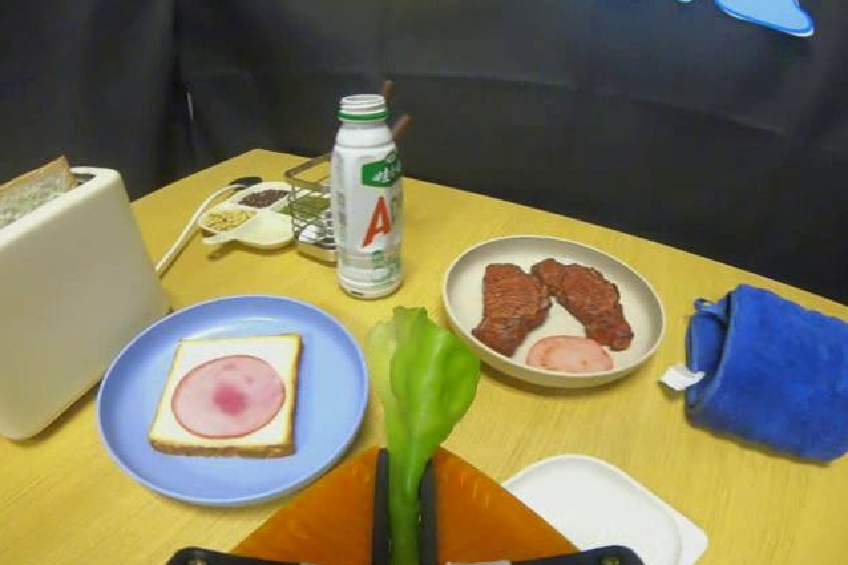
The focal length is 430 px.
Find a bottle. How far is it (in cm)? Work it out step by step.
Location: (367, 197)
Endpoints: (332, 198), (402, 194)
Size in the image = √((402 − 332)² + (198 − 194)²) = 70 px
Physical size ≈ 6.1 cm
Distance from the camera = focal length × physical size / size in the image = 430 × 6.1 / 70 = 37.5 cm
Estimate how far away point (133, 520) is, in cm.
18.8
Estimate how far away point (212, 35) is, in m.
0.725
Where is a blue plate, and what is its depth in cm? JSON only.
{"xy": [328, 411], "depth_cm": 27.4}
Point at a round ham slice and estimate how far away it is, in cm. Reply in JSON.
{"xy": [229, 395], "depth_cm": 26.7}
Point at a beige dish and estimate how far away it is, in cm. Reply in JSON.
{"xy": [463, 298], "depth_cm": 39.7}
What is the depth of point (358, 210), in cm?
36.0
